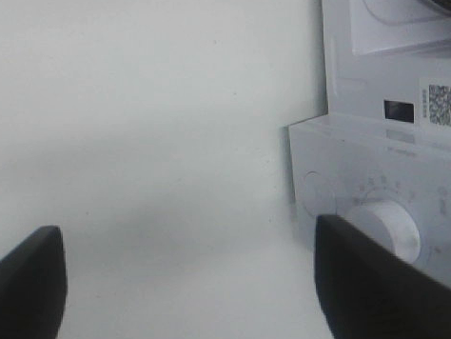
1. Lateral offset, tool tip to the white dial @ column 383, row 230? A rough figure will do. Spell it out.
Right: four inches.
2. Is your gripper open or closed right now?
It is open, with a wide gap between its fingers.
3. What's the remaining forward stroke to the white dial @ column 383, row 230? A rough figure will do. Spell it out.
Four inches.
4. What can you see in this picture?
A grey appliance-like device with a round knob and a square printed code sits at the right of a plain pale surface, with two dark gripper fingers at the bottom edge.
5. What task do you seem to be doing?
I may be reaching toward the device with the knob, but a single photo doesn't make the task certain.
